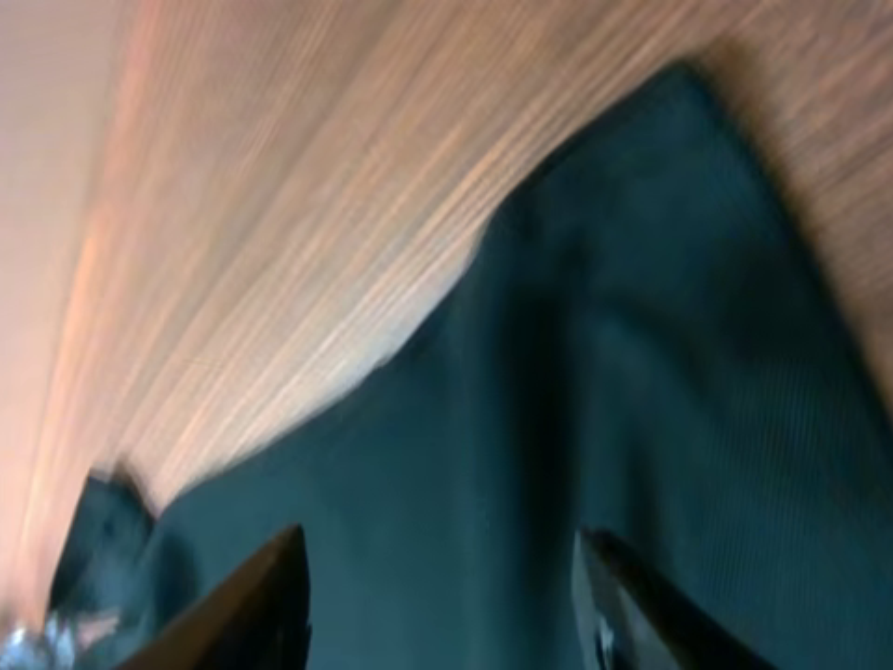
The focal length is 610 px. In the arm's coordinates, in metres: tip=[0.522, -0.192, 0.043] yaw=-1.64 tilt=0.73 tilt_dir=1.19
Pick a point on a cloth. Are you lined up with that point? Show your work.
Cloth: pixel (624, 391)
Spot straight below the gripper: (612, 450)
Offset right in the picture: about 0.002 m
Offset up in the picture: about 0.014 m
Picture right, in the arm's axes = (cos(yaw), sin(yaw)) = (cos(-1.64), sin(-1.64)) = (-0.069, -0.998)
Picture up, in the arm's axes = (-sin(yaw), cos(yaw)) = (0.998, -0.069)
Move = offset right * picture right + offset up * picture up = 0.002 * (-0.069, -0.998) + 0.014 * (0.998, -0.069) = (0.014, -0.003) m
Target = tip + move = (0.522, -0.192) + (0.014, -0.003) = (0.536, -0.195) m
Distance to move = sqrt(0.014^2 + (-0.003)^2) = 0.014 m
Lined up (within 0.02 m)? 0.014 < 0.02, so yes
